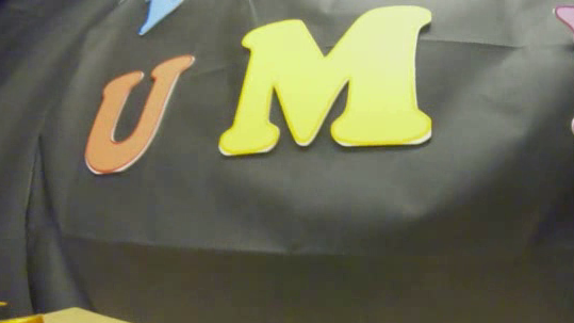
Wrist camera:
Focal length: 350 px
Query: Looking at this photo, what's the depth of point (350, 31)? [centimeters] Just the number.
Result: 59.2
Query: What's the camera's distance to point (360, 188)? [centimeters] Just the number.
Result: 47.3
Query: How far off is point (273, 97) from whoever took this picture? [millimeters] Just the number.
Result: 600
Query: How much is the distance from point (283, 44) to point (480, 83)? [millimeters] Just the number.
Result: 376
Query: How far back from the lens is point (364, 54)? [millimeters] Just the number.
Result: 557
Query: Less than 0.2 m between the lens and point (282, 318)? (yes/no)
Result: No.
